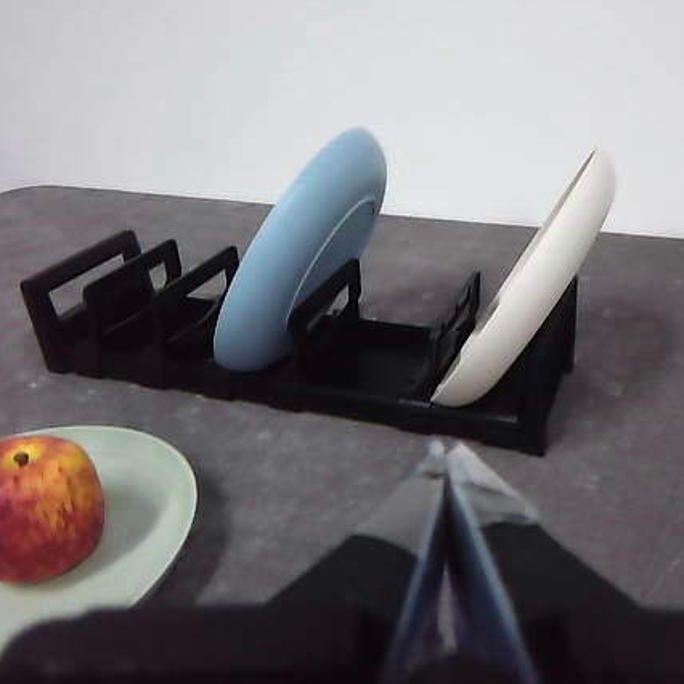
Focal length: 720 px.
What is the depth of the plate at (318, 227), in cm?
48.7
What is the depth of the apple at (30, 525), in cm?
37.8
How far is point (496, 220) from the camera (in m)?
0.85
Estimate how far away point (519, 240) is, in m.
0.79
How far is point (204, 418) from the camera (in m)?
0.52
